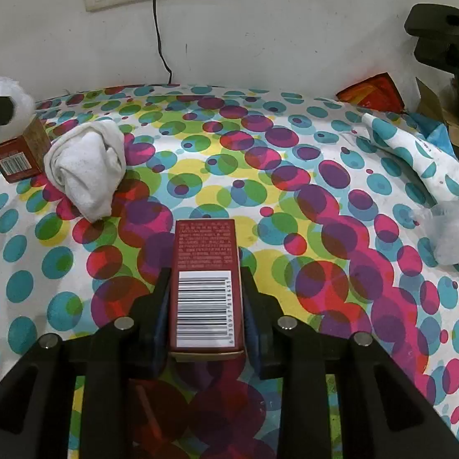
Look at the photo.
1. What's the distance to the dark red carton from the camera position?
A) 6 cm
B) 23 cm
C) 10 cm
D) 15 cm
C
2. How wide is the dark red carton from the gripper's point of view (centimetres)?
3 cm.
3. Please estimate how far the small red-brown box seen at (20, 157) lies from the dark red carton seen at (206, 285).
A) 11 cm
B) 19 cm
B
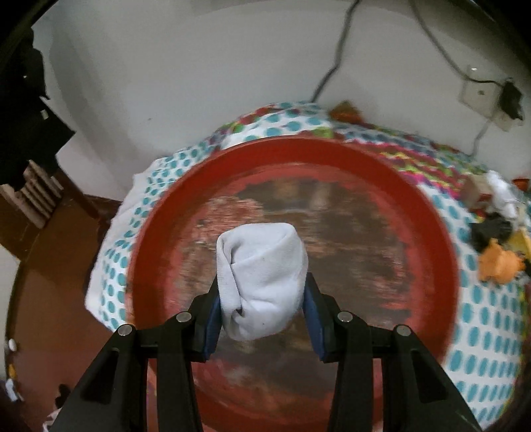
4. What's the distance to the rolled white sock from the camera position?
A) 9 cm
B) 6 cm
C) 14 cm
A
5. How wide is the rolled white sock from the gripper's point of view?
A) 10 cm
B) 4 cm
B
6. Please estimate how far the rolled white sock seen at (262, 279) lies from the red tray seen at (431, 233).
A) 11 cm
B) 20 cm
B
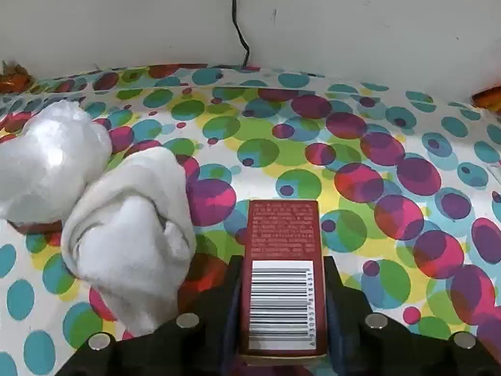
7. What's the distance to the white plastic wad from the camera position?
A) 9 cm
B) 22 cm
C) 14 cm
A
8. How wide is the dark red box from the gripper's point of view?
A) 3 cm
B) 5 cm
A
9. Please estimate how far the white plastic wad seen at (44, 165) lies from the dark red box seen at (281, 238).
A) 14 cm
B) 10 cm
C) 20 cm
B
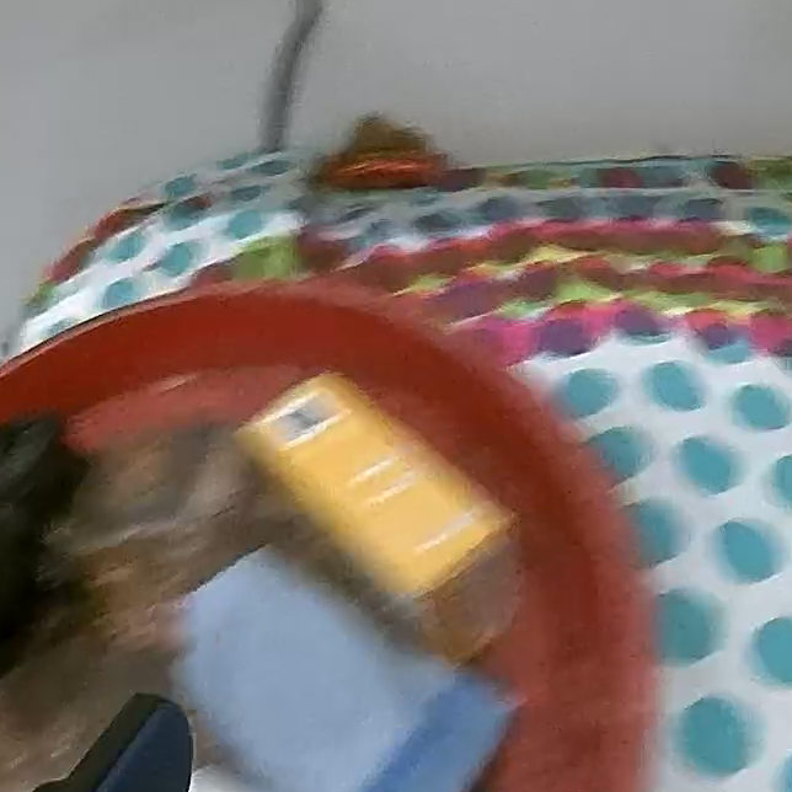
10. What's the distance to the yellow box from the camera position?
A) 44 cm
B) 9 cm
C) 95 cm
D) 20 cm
D
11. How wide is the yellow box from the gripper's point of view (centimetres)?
4 cm.
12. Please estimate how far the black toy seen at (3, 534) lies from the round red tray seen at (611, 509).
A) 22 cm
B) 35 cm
A
